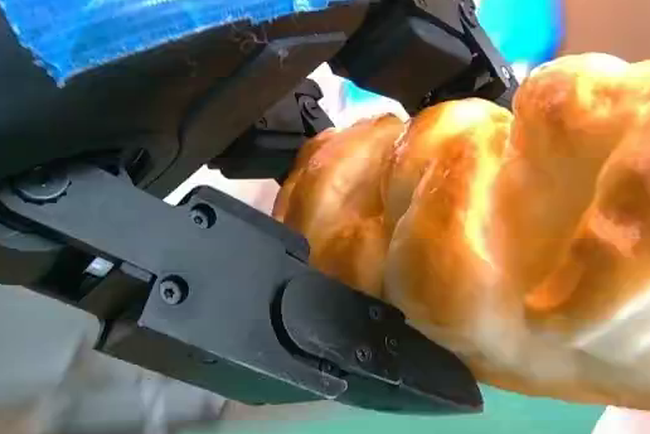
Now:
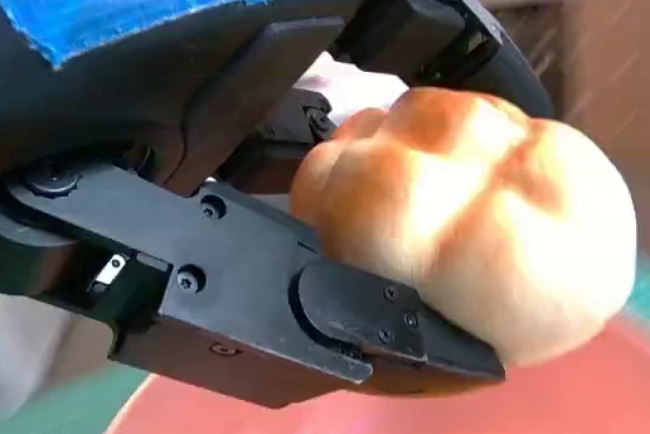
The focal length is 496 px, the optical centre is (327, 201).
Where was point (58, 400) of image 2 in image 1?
[352, 418]
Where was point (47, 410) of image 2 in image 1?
[345, 426]
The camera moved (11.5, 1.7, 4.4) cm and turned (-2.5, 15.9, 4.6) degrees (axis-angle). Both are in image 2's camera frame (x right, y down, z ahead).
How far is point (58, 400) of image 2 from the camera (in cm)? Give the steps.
In image 1: (352, 418)
Lens distortion: small
With the camera's turn undone = (352, 418) rotated by (2.5, -15.9, -4.6) degrees = (230, 399)
Shift in x = 230 - 58 = 172 px
Pixels from centre = 230 - 327 = -97 px
Depth = (focal length * move right - pixels from centre * move ahead) / shift = (496 * 11.5 - (-97) * 4.4) / 172 = (5704 - (-426.8)) / 172 = 6130.8 / 172 = 35.6 cm
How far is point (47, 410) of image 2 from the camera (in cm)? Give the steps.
In image 1: (345, 426)
Lens distortion: small
With the camera's turn undone = (345, 426) rotated by (2.5, -15.9, -4.6) degrees = (224, 409)
Shift in x = 224 - 47 = 177 px
Pixels from centre = 224 - 327 = -103 px
Depth = (focal length * move right - pixels from centre * move ahead) / shift = (496 * 11.5 - (-103) * 4.4) / 177 = (5704 - (-453.2)) / 177 = 6157.2 / 177 = 34.8 cm
